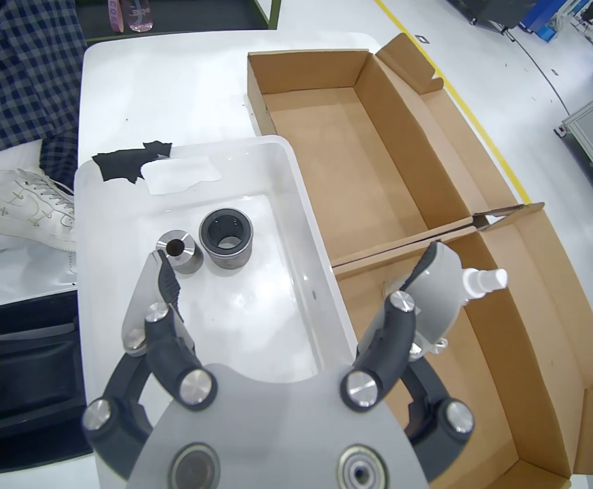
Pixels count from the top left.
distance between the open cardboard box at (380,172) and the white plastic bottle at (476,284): 23 cm
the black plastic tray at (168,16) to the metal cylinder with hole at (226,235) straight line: 89 cm
